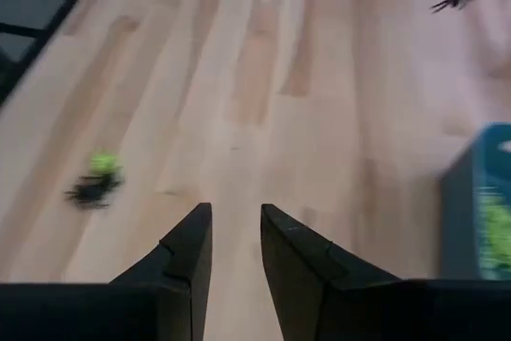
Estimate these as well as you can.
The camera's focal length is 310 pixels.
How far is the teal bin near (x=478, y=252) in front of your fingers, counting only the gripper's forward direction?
about 7cm
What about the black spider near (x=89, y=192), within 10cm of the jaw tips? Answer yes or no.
no
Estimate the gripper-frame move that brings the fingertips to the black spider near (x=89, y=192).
12cm left, then 6cm down, then 15cm forward
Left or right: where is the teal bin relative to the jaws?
right
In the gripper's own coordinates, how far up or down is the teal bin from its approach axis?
6cm down
